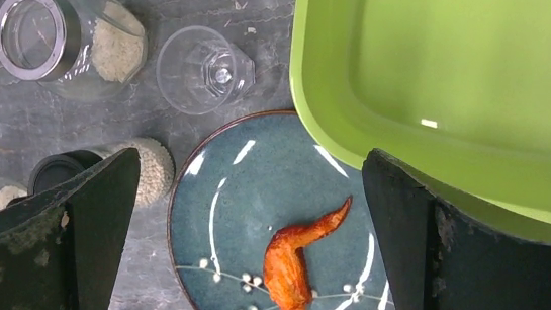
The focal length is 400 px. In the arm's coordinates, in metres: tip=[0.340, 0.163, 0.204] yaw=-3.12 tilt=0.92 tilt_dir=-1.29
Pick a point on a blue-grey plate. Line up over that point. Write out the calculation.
Blue-grey plate: at (260, 177)
Where the gripper would land: (323, 131)
Gap right in the image ~ -0.052 m
Gap up in the image ~ -0.039 m
Image right, in the arm's axes = (cos(yaw), sin(yaw)) = (cos(-3.12), sin(-3.12)) = (-1.000, -0.022)
Image up, in the arm's axes = (-sin(yaw), cos(yaw)) = (0.022, -1.000)
Move = gap right * image right + gap up * image up = -0.052 * (-1.000, -0.022) + (-0.039) * (0.022, -1.000) = (0.051, 0.040) m
New position = tip + move = (0.340, 0.163) + (0.051, 0.040) = (0.391, 0.203) m
Distance to move = sqrt(0.051**2 + 0.040**2) = 0.065 m
Lined up already (within 0.02 m)? 0.065 >= 0.02, so no
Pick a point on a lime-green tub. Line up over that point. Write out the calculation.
Lime-green tub: at (435, 56)
Where the gripper would land: (323, 131)
Gap right in the image ~ 0.086 m
Gap up in the image ~ 0.058 m
Image right, in the arm's axes = (cos(yaw), sin(yaw)) = (cos(-3.12), sin(-3.12)) = (-1.000, -0.022)
Image up, in the arm's axes = (-sin(yaw), cos(yaw)) = (0.022, -1.000)
Move = gap right * image right + gap up * image up = 0.086 * (-1.000, -0.022) + 0.058 * (0.022, -1.000) = (-0.085, -0.060) m
New position = tip + move = (0.340, 0.163) + (-0.085, -0.060) = (0.255, 0.103) m
Distance to move = sqrt((-0.085)**2 + (-0.060)**2) = 0.104 m
Lined up already (within 0.02 m)? 0.104 >= 0.02, so no
